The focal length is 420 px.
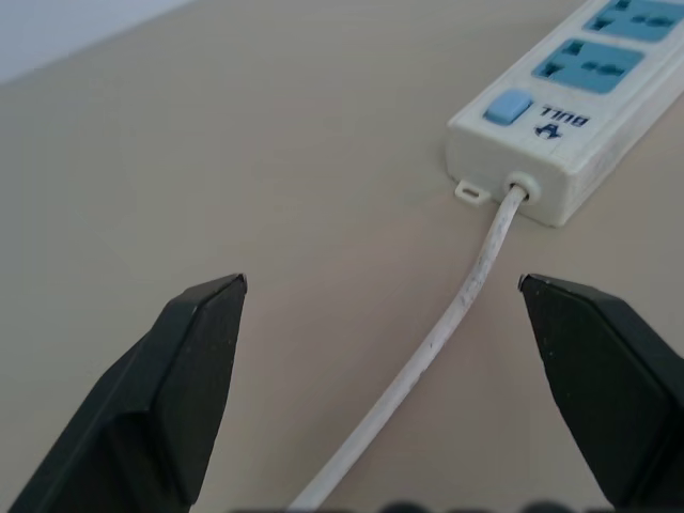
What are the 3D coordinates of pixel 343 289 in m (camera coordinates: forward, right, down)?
(0.176, 0.000, 0.013)

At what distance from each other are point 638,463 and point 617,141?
0.143 metres

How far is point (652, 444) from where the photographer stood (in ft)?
0.202

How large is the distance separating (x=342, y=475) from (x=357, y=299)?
0.224 ft

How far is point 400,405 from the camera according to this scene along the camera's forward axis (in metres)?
0.136

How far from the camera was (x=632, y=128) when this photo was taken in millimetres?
171

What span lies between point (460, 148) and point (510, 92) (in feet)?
0.100

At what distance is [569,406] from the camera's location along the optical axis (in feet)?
0.272

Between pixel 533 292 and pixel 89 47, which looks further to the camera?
pixel 89 47

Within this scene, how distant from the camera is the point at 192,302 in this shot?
0.247 ft

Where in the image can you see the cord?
[449, 322]

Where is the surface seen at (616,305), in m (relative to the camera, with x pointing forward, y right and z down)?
(0.074, 0.048, 0.008)

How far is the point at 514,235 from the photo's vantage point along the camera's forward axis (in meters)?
0.176

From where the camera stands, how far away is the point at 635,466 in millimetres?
65

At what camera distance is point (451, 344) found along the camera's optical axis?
0.147m

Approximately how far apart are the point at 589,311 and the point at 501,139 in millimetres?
105

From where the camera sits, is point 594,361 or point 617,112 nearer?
point 594,361

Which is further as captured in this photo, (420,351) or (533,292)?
(420,351)
